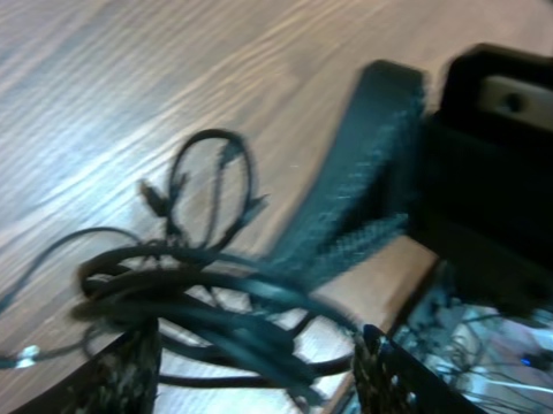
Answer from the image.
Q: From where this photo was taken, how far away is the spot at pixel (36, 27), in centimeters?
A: ~33.5 cm
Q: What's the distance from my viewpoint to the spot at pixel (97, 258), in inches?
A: ~13.3 in
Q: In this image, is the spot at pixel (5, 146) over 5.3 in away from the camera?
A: Yes
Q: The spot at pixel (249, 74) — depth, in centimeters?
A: ~42.3 cm
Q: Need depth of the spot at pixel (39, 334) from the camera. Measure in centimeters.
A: ~31.1 cm
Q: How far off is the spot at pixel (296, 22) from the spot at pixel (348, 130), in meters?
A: ~0.410 m
